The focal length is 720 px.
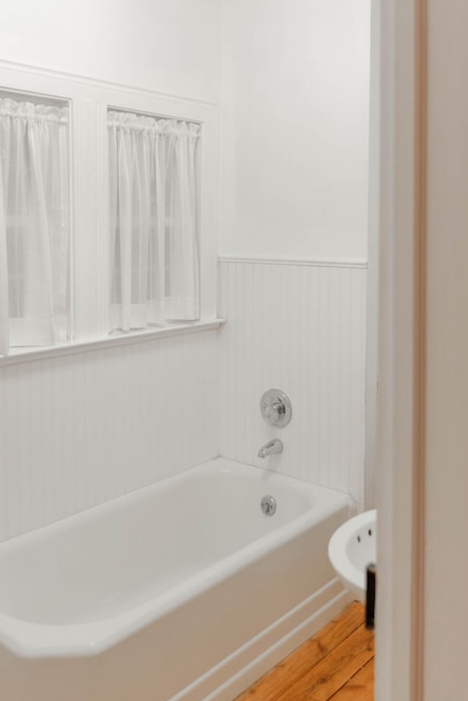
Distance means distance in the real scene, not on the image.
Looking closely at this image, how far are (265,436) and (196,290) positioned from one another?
2.45 feet

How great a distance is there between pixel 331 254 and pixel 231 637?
1.55 metres

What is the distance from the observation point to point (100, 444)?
2.90 m

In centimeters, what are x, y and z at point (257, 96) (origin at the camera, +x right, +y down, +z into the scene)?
(10, -113, 318)

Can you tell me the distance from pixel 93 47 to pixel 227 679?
2.30m

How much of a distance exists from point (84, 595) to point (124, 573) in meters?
0.21

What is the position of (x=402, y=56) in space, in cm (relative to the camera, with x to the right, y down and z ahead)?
(16, -28, 69)

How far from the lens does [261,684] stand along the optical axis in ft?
8.29

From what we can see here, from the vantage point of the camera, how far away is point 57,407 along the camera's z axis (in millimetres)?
2712

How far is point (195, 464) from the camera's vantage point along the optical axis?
3.40 metres

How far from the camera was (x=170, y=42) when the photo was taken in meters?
3.00

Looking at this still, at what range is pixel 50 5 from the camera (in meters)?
2.51

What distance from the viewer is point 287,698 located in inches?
96.3

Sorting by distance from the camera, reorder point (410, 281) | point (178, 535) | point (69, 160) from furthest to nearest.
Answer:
1. point (178, 535)
2. point (69, 160)
3. point (410, 281)

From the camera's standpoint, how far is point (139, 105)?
2.88 m

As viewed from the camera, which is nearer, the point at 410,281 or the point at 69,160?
the point at 410,281

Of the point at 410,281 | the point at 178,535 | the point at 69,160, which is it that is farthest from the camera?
the point at 178,535

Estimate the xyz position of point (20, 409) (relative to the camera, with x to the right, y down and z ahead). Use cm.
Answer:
(-77, 21, 258)

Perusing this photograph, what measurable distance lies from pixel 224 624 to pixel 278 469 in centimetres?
103

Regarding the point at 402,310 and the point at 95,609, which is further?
the point at 95,609

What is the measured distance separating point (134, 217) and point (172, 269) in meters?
0.32

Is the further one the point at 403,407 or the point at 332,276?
the point at 332,276

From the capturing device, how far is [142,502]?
3024 millimetres
